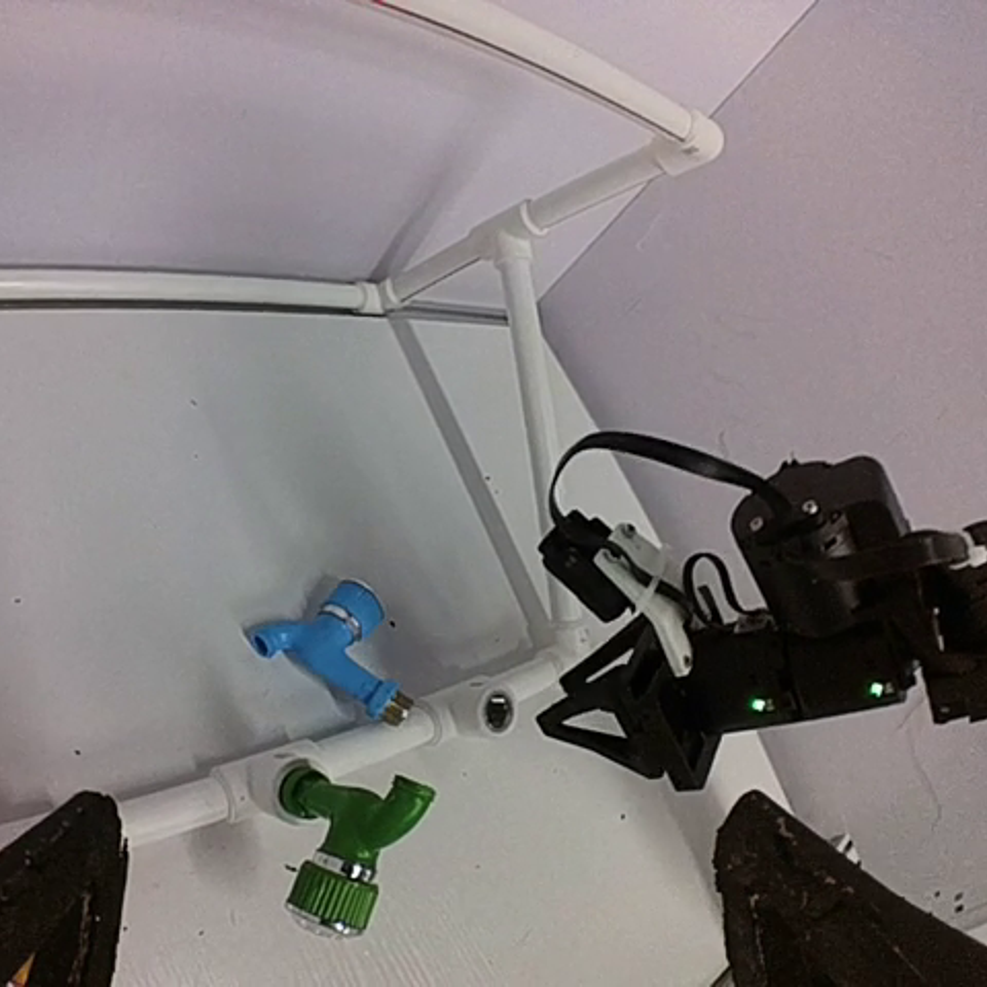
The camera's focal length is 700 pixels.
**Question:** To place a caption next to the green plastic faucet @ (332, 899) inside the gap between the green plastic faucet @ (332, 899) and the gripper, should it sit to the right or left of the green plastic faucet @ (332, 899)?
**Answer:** right

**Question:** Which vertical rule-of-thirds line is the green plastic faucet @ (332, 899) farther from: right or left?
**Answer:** right

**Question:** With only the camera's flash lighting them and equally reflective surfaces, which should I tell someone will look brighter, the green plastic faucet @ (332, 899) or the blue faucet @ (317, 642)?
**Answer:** the green plastic faucet

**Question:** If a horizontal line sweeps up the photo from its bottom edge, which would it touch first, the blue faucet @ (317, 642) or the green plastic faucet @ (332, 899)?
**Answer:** the green plastic faucet

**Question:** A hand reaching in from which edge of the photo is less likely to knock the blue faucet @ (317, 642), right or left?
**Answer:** right

